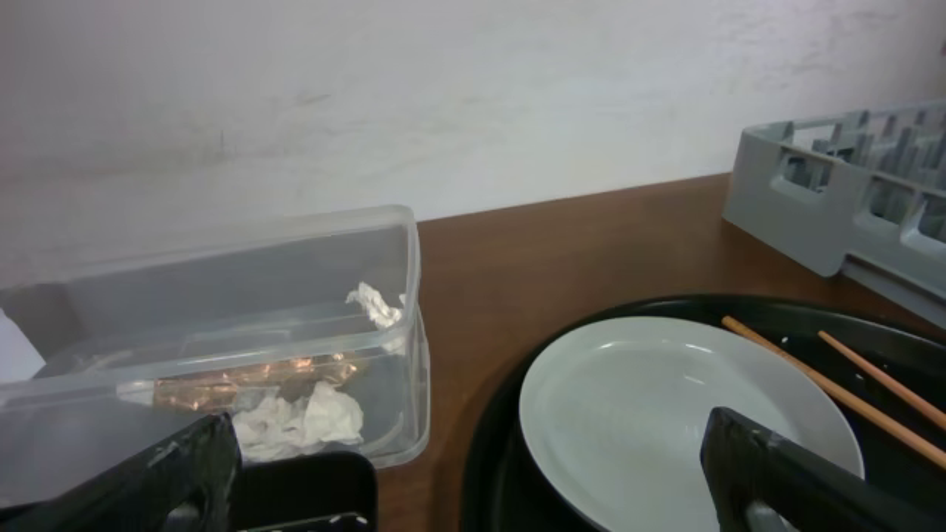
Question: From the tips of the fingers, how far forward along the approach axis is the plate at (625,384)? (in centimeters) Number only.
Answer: 19.7

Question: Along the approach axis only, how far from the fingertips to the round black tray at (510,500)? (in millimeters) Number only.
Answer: 114

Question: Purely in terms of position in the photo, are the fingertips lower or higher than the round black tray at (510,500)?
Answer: higher

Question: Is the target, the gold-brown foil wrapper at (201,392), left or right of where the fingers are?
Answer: left

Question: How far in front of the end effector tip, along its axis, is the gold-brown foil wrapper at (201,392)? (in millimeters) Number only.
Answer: 166

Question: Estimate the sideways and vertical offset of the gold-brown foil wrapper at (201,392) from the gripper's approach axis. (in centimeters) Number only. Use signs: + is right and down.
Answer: -17.3, 13.3

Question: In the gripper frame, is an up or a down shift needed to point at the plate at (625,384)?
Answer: down

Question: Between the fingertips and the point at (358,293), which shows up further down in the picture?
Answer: the fingertips

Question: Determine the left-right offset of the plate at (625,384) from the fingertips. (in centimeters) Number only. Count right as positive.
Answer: 10.8

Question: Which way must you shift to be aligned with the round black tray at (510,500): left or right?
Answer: right

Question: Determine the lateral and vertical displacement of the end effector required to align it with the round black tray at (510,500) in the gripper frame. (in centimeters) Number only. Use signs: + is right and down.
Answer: 2.1, 16.5

